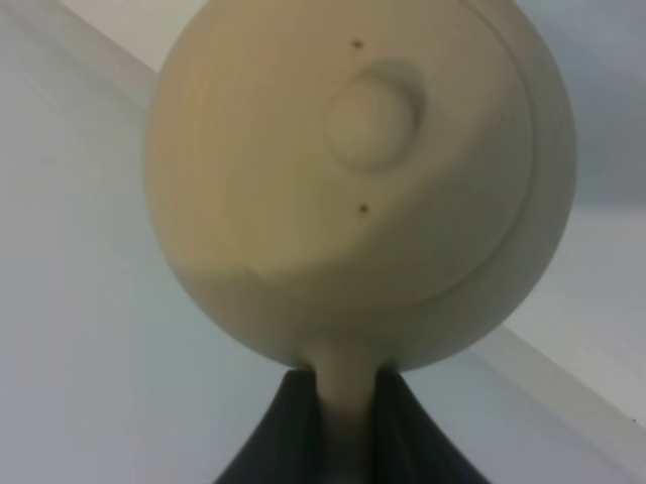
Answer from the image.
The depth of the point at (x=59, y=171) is 37.6 cm.
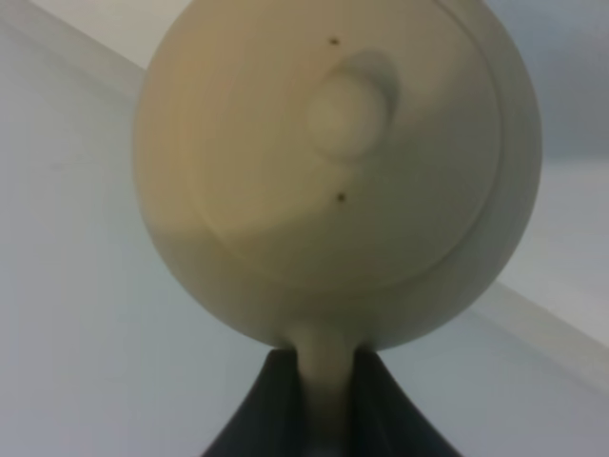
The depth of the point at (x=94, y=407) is 38.4 cm.
